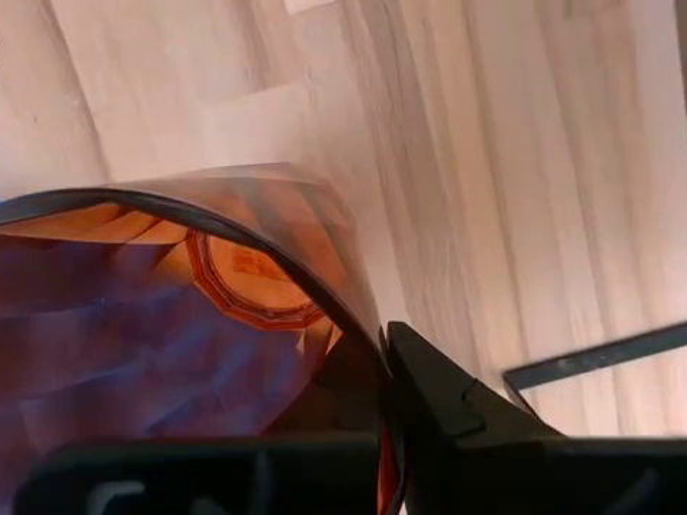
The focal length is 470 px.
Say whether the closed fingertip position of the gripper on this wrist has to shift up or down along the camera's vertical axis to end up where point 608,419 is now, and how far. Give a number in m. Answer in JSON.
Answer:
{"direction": "down", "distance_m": 0.062}

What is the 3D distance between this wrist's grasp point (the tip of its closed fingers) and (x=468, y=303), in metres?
0.12

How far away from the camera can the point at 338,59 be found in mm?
194

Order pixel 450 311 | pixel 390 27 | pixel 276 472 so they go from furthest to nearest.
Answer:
pixel 450 311
pixel 390 27
pixel 276 472

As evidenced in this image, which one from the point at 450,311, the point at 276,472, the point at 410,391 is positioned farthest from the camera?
the point at 450,311

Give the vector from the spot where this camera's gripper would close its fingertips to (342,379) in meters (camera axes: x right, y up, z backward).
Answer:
(-0.011, -0.001, 0.035)

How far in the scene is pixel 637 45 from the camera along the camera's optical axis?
0.636 feet

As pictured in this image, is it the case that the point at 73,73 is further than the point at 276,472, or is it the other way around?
the point at 73,73

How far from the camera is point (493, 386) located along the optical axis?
22.4cm

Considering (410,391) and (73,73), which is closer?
(410,391)

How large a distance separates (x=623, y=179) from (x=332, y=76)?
13.6 cm

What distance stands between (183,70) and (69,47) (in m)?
0.05

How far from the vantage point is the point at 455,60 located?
19.5 centimetres

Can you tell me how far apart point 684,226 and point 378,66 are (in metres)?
0.16

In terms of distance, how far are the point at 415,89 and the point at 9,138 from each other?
0.582ft

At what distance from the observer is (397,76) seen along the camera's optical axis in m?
0.20

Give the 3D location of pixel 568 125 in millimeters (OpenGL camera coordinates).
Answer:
(98, 58, -200)

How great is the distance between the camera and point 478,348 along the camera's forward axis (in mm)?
220

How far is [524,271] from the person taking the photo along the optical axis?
0.698 feet

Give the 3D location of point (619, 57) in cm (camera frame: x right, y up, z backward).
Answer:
(11.7, 8.5, -19.5)

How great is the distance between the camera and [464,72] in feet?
0.64

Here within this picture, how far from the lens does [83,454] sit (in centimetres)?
3.4

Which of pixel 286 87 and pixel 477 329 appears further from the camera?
pixel 477 329

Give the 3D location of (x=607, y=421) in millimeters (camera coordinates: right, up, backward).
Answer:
(132, -82, -229)

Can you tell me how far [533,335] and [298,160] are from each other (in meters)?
0.14

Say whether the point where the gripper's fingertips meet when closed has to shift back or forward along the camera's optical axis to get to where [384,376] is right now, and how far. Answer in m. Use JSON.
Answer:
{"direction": "back", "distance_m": 0.026}

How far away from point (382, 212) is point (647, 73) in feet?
0.42
